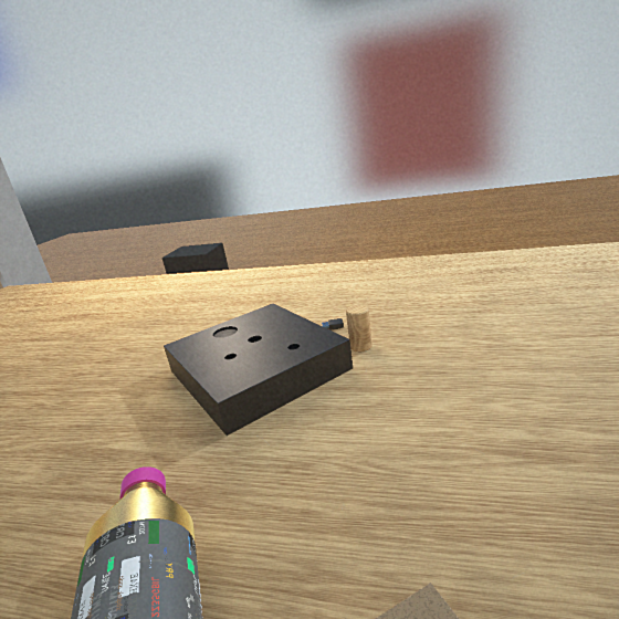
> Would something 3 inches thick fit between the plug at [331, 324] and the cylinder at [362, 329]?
No
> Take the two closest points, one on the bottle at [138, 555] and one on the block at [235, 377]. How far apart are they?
3 inches
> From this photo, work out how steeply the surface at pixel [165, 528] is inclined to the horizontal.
41°
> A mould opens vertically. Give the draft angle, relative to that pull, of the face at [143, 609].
69°
